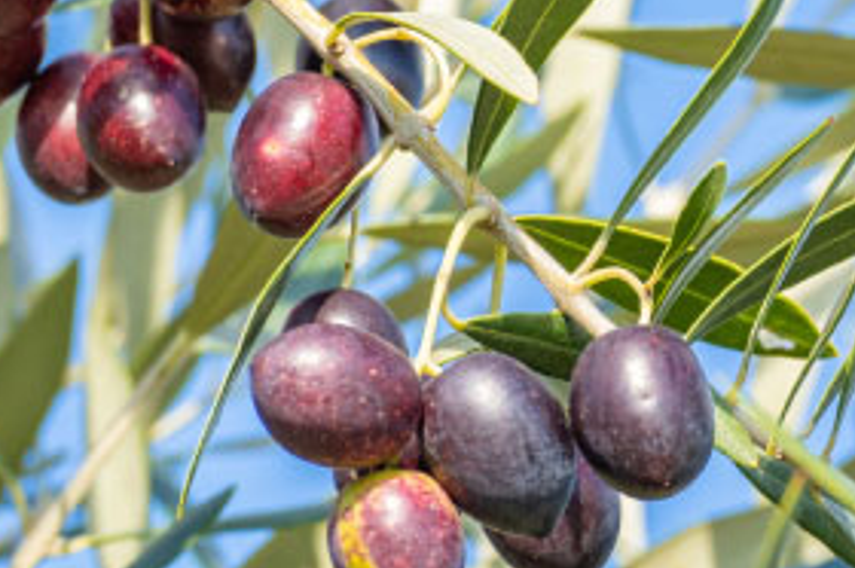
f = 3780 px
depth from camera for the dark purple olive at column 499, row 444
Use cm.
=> Around 43.8 cm
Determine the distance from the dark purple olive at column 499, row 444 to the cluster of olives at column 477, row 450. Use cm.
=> Around 0.3 cm
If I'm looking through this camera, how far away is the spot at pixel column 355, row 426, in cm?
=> Around 44.3 cm
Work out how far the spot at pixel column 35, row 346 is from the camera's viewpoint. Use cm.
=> Around 65.2 cm
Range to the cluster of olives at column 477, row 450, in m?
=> Around 0.440 m
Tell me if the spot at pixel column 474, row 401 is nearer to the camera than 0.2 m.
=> No
